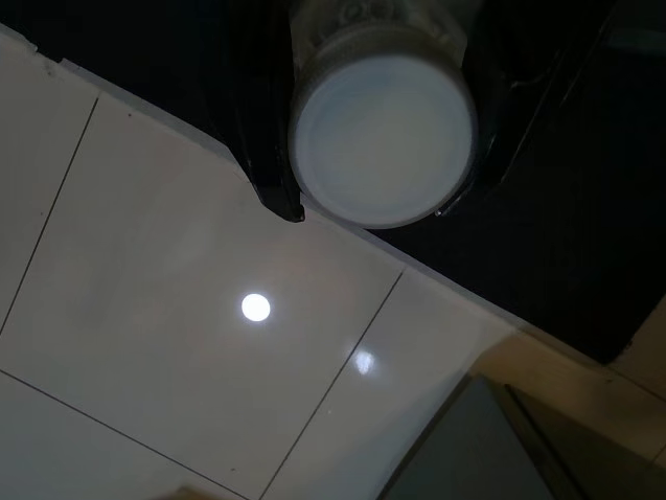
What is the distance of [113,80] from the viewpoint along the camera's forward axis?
706mm

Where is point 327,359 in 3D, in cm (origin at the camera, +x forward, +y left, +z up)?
(81.1, 1.1, -21.4)

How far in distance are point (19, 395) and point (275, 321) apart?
1.823 feet

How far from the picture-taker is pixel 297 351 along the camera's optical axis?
2.653 ft

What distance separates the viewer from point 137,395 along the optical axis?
2.730 feet

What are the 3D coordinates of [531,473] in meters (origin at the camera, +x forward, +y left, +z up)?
(0.489, -0.238, -0.268)

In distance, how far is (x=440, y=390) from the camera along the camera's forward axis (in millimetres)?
820

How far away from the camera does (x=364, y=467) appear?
2.821 ft

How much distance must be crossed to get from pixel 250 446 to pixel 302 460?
0.113 meters

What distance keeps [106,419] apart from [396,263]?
2.212 ft

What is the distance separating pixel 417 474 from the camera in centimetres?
75.4

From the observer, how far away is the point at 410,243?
2.478 feet

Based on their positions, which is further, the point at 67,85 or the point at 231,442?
the point at 231,442

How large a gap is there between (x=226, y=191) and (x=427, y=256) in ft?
1.250

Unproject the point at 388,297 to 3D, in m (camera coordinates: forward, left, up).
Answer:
(0.780, -0.104, -0.089)

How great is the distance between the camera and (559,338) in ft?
2.613

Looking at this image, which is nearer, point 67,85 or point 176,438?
point 67,85

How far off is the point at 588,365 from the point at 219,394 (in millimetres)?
734

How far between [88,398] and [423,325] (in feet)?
2.269

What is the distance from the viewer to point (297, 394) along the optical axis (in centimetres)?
82.8

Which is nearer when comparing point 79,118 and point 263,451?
point 79,118
